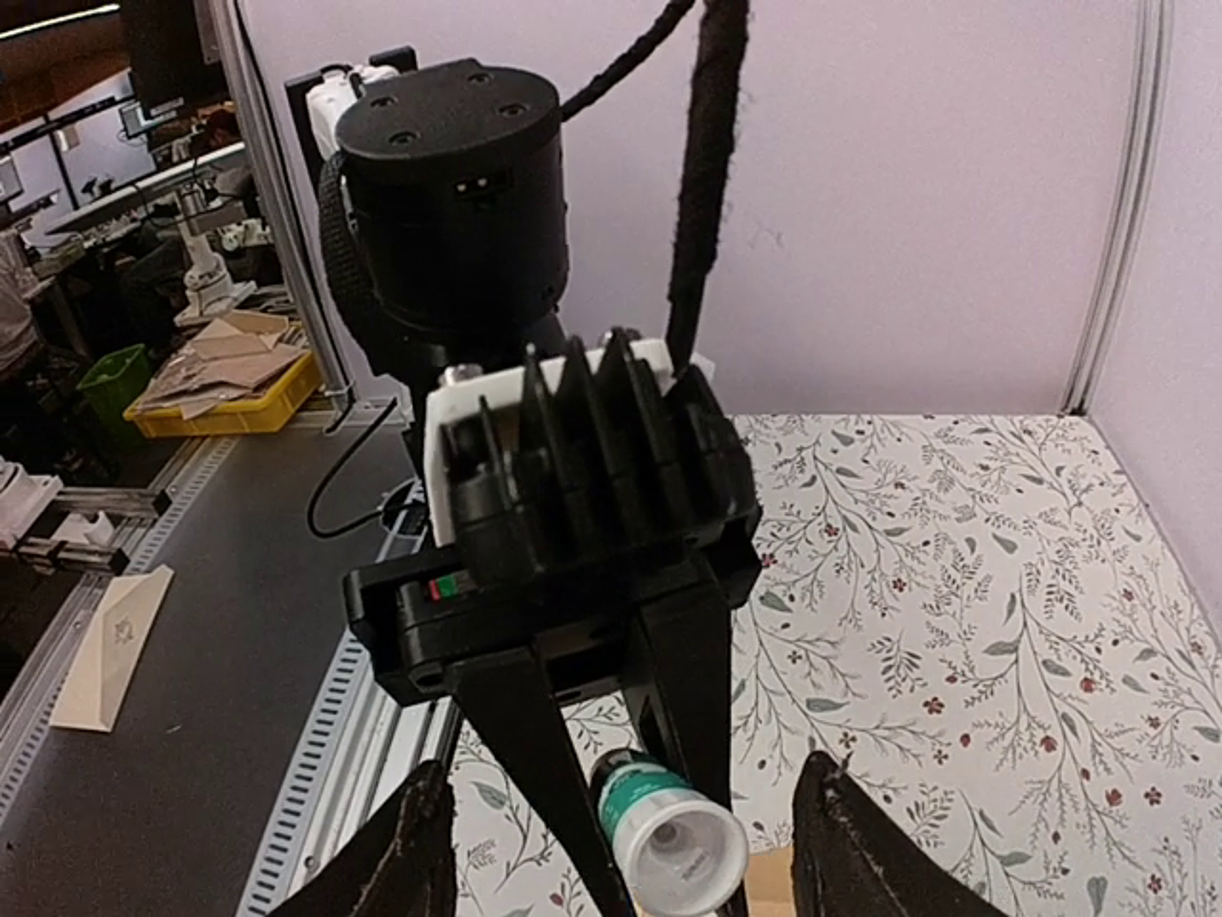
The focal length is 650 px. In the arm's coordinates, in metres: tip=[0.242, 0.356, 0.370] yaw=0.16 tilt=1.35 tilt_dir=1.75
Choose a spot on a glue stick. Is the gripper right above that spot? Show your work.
Glue stick: at (676, 845)
Going straight down, the gripper lands at: (624, 799)
Gap right in the image: about 0.009 m
Gap up in the image: about -0.009 m
Image right, in the arm's axes = (cos(yaw), sin(yaw)) = (cos(0.16), sin(0.16)) = (0.987, 0.159)
Image up, in the arm's axes = (-sin(yaw), cos(yaw)) = (-0.159, 0.987)
Move = gap right * image right + gap up * image up = 0.009 * (0.987, 0.159) + (-0.009) * (-0.159, 0.987) = (0.010, -0.007) m
New position = tip + move = (0.242, 0.356) + (0.010, -0.007) = (0.252, 0.349) m
Distance to move = sqrt(0.010^2 + (-0.007)^2) = 0.012 m
Lined up (within 0.02 m)? 0.012 < 0.02, so yes
